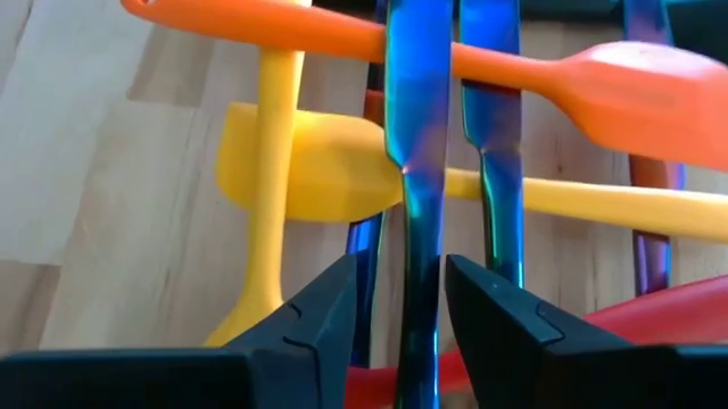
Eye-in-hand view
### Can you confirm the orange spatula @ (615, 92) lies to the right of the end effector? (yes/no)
yes

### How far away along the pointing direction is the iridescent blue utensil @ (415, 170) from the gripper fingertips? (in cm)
0.8 cm.

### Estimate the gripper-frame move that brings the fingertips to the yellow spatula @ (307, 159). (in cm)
To get to the yellow spatula @ (307, 159): 3.1 cm left, 2.7 cm up and 2.2 cm forward.

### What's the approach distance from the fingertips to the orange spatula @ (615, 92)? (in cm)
2.8 cm ahead.

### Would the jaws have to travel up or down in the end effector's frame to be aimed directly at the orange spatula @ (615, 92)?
For pointing at the orange spatula @ (615, 92), the required vertical shift in the end effector's frame is up.

